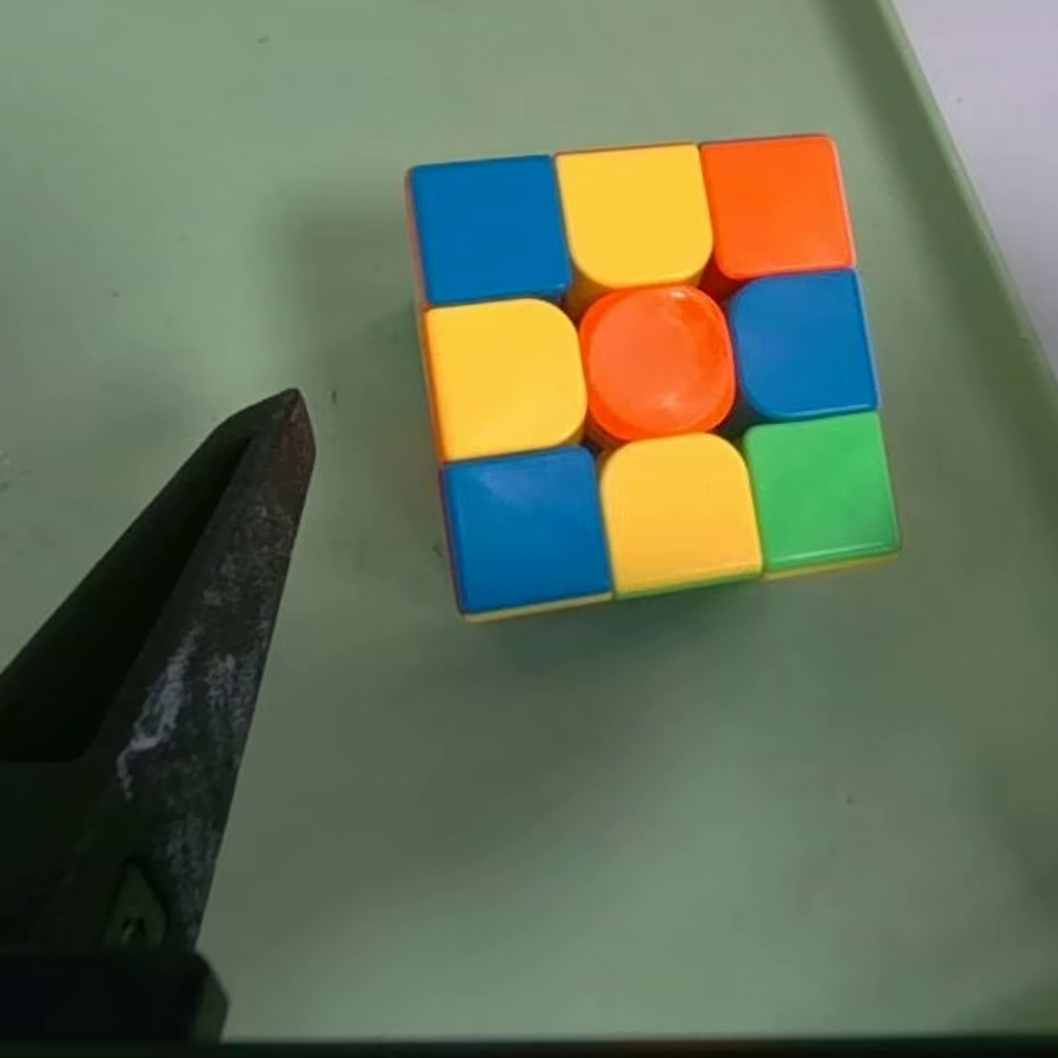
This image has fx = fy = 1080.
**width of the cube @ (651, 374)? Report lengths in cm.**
5.6

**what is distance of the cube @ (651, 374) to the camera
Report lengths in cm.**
13.2

